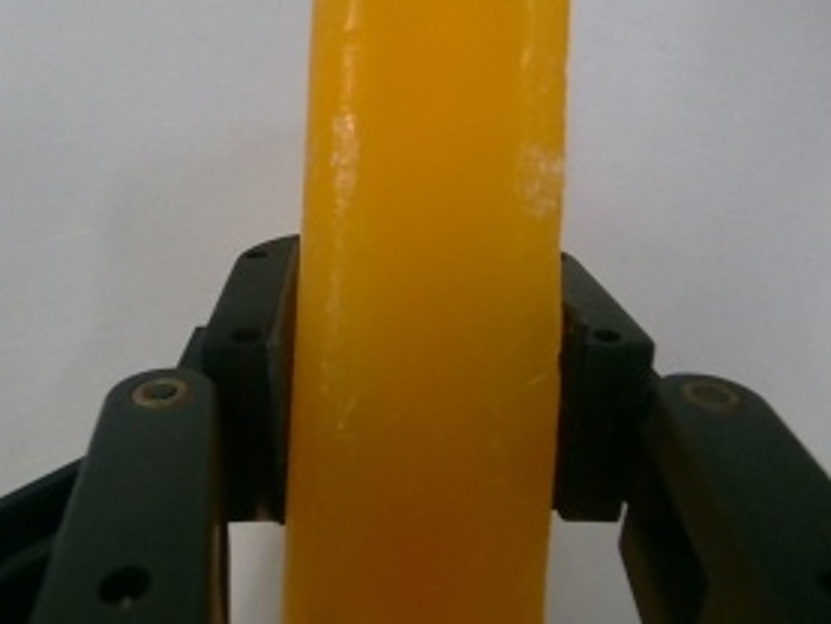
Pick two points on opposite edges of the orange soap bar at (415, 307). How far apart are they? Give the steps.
Physical size: about 3.1 cm
Edges: (299, 303), (560, 314)
Size in pixels = sqrt((560 - 299)^2 + (314 - 303)^2) = 261 px
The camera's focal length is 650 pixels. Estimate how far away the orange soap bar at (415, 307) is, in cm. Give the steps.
Distance from the camera = focal length * physical size / size in pixels = 650 * 3.1 / 261 = 7.7 cm
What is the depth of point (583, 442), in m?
0.082
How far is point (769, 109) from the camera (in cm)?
14.0
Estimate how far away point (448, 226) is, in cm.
7.5
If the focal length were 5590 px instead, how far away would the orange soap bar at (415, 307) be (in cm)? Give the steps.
Distance from the camera = focal length * physical size / size in pixels = 5590 * 3.1 / 261 = 66.4 cm
